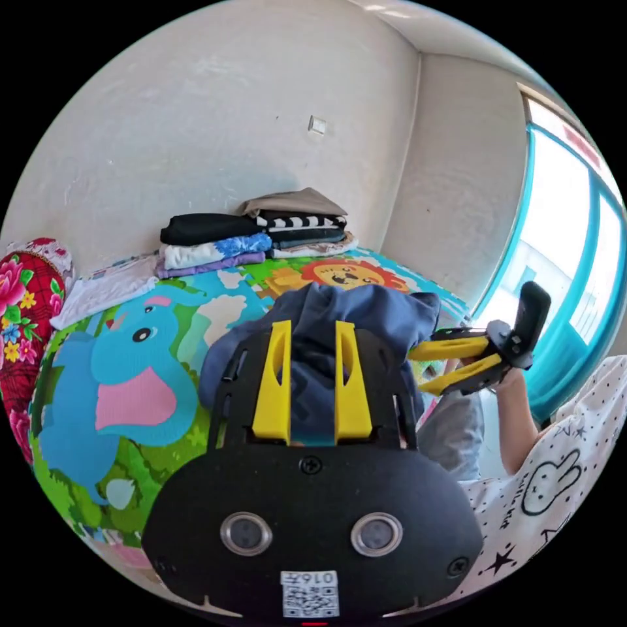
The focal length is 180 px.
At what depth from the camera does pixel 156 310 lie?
0.43m

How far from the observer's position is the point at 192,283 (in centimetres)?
57.5

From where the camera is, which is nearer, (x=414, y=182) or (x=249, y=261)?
(x=249, y=261)

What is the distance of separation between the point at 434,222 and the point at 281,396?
2176mm

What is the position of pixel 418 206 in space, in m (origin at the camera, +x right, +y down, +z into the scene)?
(1.100, -1.232, 1.599)

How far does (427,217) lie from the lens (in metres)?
1.57

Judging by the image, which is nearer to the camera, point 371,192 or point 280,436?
point 280,436

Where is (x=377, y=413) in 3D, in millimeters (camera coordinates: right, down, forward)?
(24, 38, 66)

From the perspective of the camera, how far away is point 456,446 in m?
0.34

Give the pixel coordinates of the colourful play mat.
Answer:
(130, 392)

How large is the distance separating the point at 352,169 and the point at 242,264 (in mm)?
1298

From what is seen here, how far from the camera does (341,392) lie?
7.5 centimetres

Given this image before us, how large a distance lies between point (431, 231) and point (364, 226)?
72.4 cm

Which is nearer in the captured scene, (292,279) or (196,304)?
(196,304)

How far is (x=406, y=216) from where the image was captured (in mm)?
1743

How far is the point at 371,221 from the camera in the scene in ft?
5.80

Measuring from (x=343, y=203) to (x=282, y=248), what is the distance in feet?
3.16

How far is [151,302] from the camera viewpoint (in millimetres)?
452
